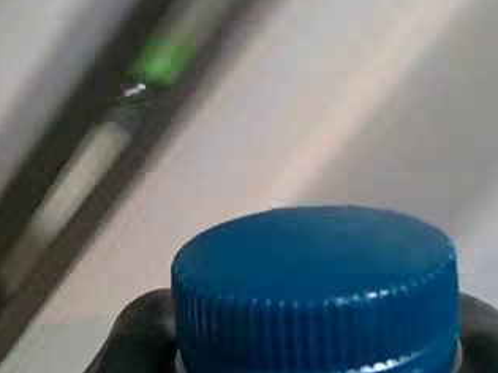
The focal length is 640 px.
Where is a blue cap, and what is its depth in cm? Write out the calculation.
Pixel: (313, 293)
Edges: (175, 321), (459, 304)
Span in pixels = sqrt((459 - 175)^2 + (321 - 304)^2) = 285 px
Physical span ≈ 2.9 cm
Distance = focal length * physical span / span in pixels = 640 * 2.9 / 285 = 6.5 cm
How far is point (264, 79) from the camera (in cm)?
16.1
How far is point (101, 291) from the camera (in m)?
0.179
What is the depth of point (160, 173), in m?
0.175
